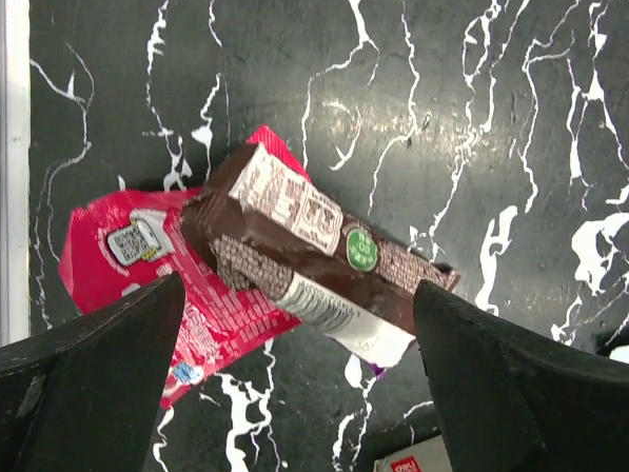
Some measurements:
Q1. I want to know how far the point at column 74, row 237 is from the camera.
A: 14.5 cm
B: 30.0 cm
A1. A: 14.5 cm

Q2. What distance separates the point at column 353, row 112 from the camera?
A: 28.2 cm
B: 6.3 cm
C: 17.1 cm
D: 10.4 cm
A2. C: 17.1 cm

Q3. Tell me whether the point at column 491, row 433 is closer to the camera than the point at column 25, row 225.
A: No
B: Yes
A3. B: Yes

